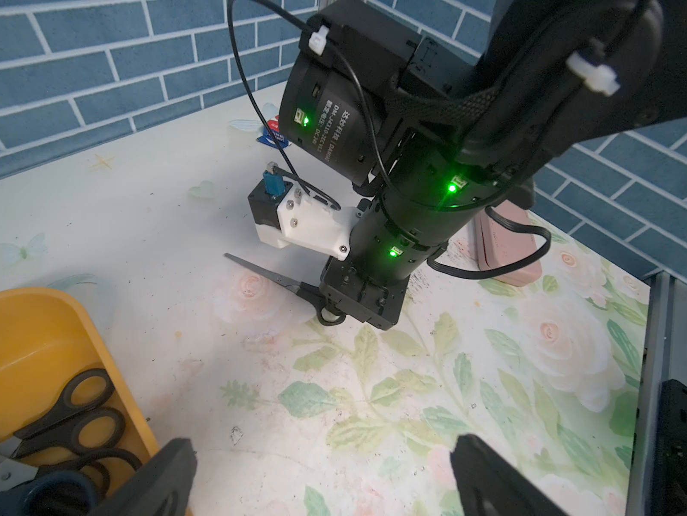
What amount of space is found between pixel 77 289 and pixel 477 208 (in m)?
0.349

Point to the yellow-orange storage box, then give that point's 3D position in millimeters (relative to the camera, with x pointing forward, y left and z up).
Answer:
[8, 299], at (188, 239, -27)

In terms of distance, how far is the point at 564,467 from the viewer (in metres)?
0.281

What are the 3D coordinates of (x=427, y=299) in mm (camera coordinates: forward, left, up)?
(355, -101, -48)

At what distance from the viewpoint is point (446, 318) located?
34.6 centimetres

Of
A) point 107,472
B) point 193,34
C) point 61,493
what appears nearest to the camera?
point 61,493

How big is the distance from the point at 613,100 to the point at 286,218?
177 mm

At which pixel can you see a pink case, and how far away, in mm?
(503, 249), 384 mm

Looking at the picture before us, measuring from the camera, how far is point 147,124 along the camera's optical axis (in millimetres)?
440

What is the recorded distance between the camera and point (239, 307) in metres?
0.292

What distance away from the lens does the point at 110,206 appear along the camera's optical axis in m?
0.325

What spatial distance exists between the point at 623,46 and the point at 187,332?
31.2 centimetres

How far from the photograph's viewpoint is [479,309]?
365 mm

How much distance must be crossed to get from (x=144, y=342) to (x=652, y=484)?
49.6cm

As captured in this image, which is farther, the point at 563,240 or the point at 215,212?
the point at 563,240

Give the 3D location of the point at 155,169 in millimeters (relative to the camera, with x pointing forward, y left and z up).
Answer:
(374, 252, 110)

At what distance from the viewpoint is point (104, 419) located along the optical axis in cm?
21.1

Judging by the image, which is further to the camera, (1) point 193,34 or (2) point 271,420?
(1) point 193,34

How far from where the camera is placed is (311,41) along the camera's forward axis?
0.437 ft
